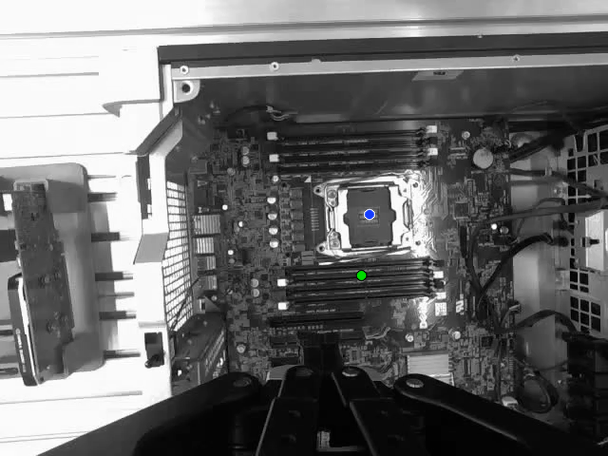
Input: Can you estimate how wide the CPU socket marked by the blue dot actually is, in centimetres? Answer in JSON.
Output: {"value_cm": 8.3}
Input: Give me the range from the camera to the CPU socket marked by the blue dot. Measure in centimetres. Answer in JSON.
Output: {"value_cm": 36.2}
